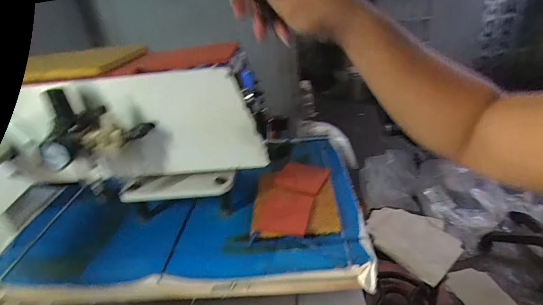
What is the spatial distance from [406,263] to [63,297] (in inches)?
41.57

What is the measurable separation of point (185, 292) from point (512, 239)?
1.932 meters

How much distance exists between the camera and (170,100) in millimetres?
435

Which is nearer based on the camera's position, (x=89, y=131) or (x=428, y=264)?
(x=89, y=131)

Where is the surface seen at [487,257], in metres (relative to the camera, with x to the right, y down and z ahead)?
(1.162, 0.566, 1.654)

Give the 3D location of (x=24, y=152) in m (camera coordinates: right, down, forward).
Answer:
(-0.383, 0.000, 0.477)

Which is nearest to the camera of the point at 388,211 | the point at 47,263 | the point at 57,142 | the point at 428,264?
the point at 57,142

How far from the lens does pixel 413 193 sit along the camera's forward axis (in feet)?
6.741

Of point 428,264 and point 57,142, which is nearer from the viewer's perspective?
point 57,142

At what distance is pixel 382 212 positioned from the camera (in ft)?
4.370

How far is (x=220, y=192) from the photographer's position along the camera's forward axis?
50.9cm

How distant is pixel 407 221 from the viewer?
1282 mm

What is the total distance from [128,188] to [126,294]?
0.161 m

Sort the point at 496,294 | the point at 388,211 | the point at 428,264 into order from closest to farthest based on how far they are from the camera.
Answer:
the point at 428,264 < the point at 388,211 < the point at 496,294

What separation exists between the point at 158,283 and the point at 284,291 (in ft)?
0.593

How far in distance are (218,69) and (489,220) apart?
6.589ft

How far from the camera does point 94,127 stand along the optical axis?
421 mm

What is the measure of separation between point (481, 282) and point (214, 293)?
1.645 m

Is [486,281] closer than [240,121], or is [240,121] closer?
[240,121]

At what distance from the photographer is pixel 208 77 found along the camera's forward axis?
416mm

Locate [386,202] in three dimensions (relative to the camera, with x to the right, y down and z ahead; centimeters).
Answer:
(78.0, 34.1, 208.1)

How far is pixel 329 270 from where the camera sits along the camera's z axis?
42.4 cm

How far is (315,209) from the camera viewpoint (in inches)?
20.20
